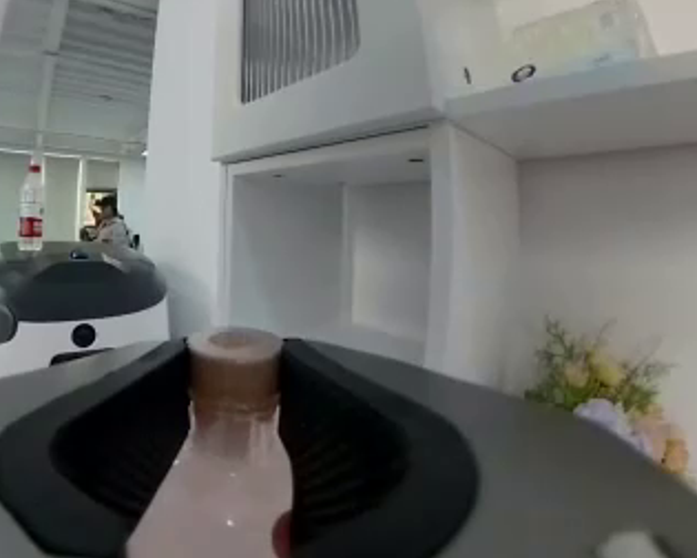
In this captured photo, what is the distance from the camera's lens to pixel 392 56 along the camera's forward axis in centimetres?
21.3

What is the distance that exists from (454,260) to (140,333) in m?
0.733

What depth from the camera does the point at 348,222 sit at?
569 millimetres

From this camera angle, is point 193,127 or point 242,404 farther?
point 193,127

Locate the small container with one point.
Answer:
(209, 523)

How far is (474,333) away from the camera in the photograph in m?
0.287

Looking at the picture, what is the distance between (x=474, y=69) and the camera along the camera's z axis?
262 mm

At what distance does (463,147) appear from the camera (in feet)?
0.785

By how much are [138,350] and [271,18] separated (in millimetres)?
364

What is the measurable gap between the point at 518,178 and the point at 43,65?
131.10 inches

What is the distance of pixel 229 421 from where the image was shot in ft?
0.339

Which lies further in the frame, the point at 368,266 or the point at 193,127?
the point at 193,127

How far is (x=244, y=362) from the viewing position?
9.6cm

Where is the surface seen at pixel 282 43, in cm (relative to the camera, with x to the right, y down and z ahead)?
(-5.7, -23.9, 28.2)

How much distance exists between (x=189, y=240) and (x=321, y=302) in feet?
2.096

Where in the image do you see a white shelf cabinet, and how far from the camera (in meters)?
(357,244), 0.578 meters

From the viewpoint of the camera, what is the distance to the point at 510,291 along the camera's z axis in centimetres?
36.8

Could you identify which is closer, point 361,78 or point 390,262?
point 361,78

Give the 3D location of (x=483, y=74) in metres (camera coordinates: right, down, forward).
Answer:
(0.138, -0.181, 0.282)
